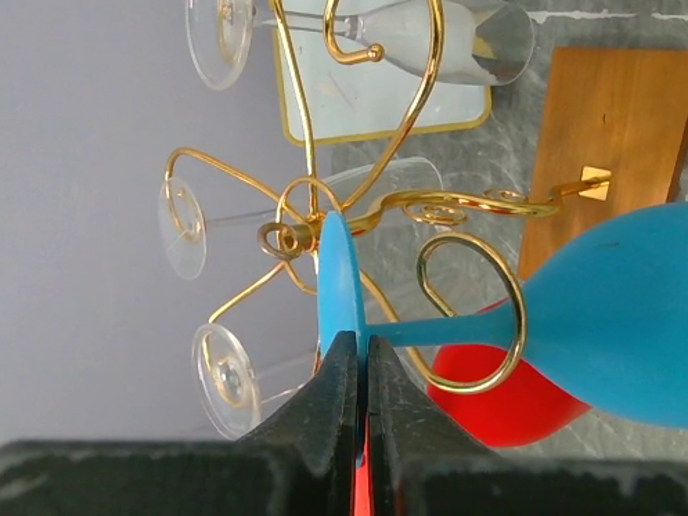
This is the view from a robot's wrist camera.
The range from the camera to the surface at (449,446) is 3 inches.
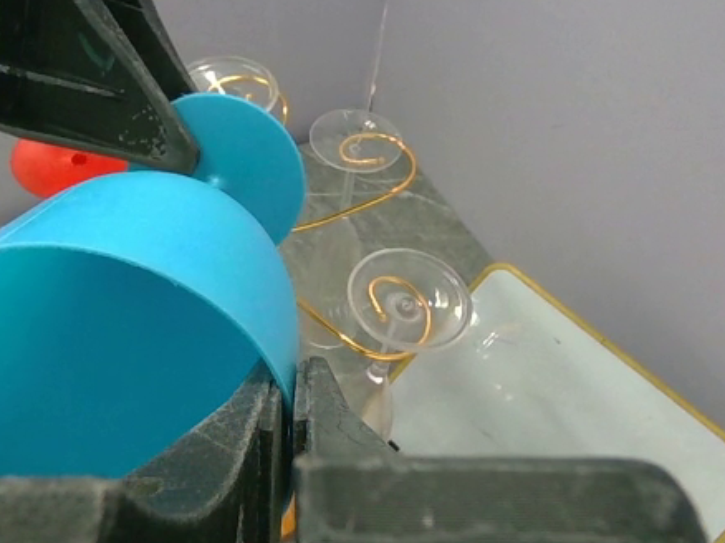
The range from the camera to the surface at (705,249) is 22 inches.
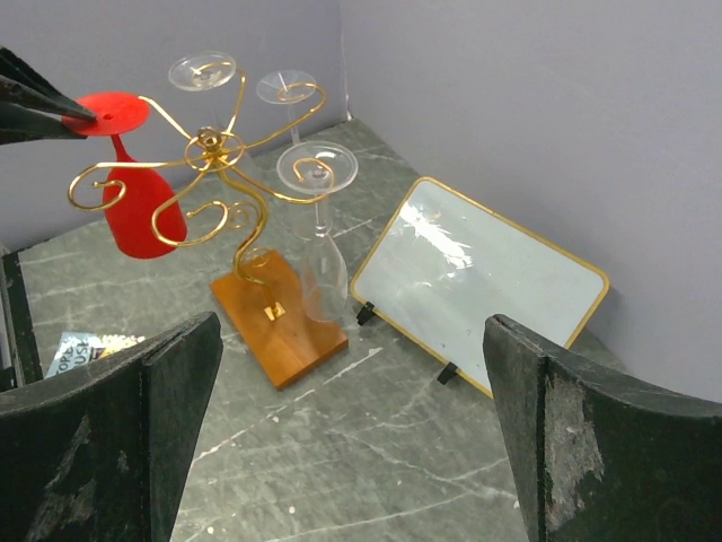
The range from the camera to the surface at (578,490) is 3 inches.
